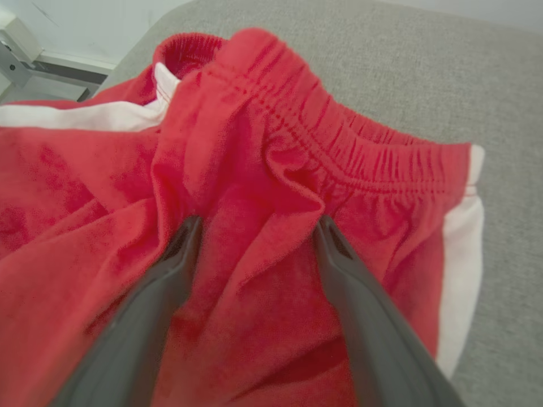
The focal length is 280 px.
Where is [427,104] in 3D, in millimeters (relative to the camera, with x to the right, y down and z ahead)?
(85, -54, 155)

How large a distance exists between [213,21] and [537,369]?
0.27 metres

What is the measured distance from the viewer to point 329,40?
0.611 feet

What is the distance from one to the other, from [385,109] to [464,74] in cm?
6.3

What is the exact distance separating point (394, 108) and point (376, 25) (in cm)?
8.5

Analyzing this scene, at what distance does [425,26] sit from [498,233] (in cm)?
16.3

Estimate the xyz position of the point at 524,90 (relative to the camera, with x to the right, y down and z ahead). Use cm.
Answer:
(14.8, -6.6, 16.5)

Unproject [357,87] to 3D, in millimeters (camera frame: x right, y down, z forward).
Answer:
(49, -66, 161)

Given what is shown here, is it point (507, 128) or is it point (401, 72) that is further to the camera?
point (401, 72)

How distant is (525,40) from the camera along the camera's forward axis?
0.20m

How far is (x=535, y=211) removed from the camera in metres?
0.12

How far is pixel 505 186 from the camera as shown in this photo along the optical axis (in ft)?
0.41

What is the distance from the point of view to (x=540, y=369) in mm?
89

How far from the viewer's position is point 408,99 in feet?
0.51

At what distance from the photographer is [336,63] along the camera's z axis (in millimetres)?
173

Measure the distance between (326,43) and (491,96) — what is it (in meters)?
0.10

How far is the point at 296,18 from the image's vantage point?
0.668 feet

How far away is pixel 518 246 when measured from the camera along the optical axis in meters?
0.11

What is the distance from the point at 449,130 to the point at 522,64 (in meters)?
0.09
